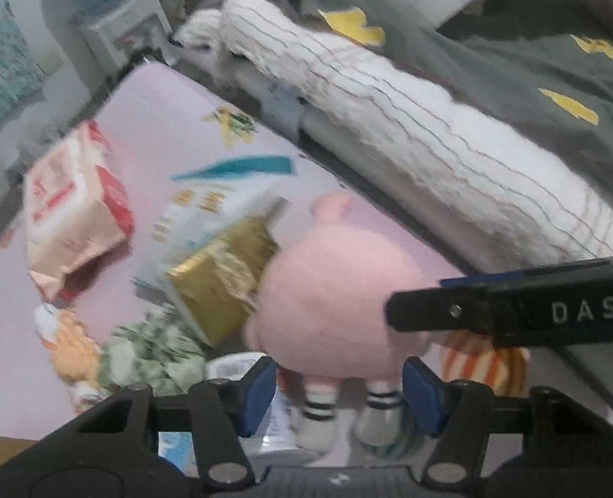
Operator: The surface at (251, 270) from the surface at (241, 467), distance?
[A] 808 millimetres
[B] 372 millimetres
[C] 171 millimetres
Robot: [C]
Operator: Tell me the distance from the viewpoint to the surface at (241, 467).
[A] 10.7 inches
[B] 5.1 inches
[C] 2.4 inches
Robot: [C]
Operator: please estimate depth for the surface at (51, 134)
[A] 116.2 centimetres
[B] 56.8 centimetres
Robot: [A]
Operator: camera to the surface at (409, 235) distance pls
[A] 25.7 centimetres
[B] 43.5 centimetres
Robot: [A]
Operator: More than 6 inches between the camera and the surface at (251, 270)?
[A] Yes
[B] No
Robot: [A]
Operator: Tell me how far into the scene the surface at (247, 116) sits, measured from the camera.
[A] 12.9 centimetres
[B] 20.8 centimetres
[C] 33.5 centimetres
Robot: [C]
